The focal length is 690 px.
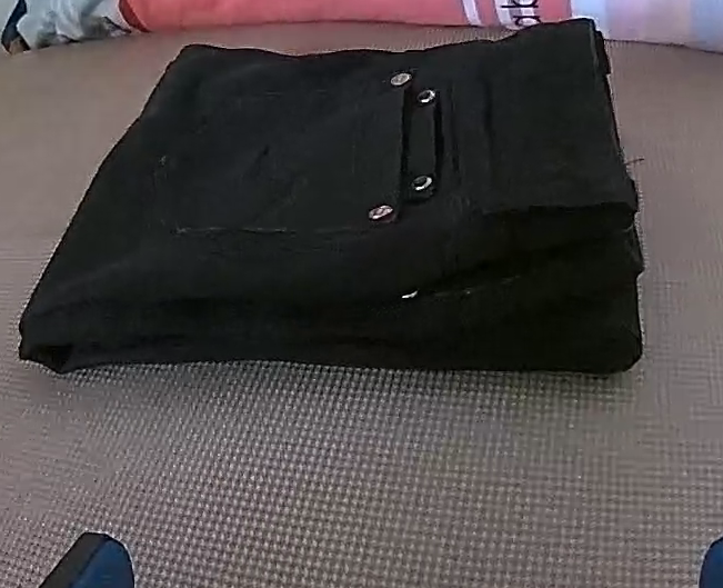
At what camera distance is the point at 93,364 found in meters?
0.276

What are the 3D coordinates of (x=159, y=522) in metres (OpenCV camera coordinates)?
(-0.072, 0.079, 0.225)

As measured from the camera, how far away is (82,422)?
26.2 cm

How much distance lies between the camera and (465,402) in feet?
0.805

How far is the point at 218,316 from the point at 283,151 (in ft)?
0.338

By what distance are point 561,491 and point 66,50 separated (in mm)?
573

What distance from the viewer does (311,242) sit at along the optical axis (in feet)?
0.870

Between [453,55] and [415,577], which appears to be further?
[453,55]

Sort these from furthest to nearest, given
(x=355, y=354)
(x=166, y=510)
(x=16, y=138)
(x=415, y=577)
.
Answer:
(x=16, y=138)
(x=355, y=354)
(x=166, y=510)
(x=415, y=577)

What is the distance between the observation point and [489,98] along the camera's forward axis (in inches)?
12.21

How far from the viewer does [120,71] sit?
505 mm

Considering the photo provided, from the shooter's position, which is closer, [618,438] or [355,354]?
[618,438]

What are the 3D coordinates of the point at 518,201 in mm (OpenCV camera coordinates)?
(56, -34, 242)

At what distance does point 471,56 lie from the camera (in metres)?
0.336

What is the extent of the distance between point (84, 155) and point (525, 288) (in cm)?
31.1

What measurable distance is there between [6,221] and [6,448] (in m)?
0.176

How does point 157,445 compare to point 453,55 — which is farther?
point 453,55

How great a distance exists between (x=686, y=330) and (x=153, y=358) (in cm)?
21.8

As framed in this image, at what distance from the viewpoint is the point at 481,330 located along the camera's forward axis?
246mm

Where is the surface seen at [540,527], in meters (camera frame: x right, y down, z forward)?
(0.057, 0.075, 0.206)

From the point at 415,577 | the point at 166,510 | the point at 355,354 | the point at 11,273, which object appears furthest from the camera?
the point at 11,273

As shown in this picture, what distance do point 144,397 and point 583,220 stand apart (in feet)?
0.600

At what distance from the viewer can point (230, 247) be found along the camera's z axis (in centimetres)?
27.3
